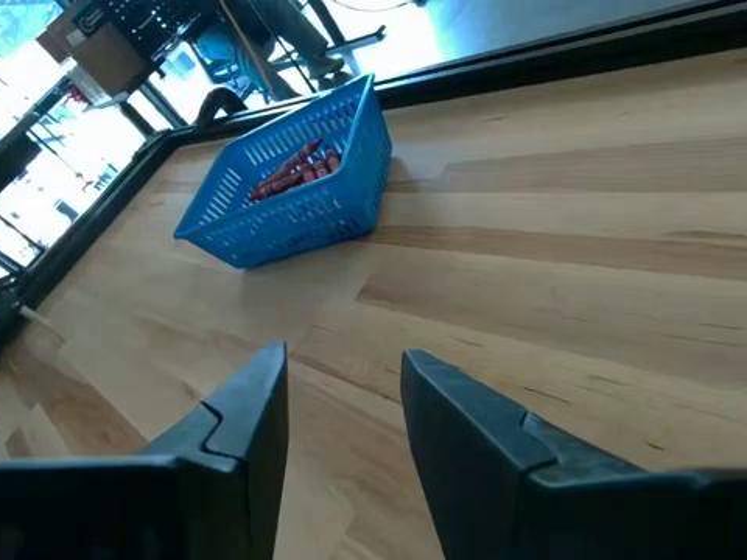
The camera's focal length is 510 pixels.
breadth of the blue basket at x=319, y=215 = 158 mm
